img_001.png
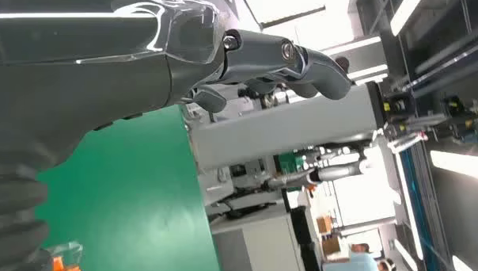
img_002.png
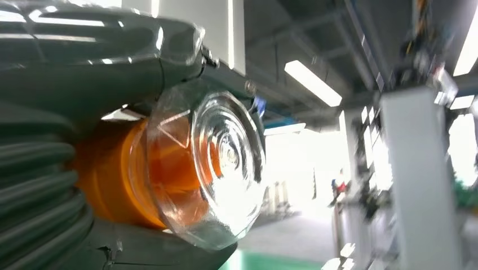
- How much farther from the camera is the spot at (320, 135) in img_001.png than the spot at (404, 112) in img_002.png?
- 0.41 m
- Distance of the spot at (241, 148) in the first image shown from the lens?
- 1.65 m
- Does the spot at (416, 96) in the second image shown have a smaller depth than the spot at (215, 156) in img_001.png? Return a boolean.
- true
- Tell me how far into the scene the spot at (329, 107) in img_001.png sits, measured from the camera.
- 1.52 m
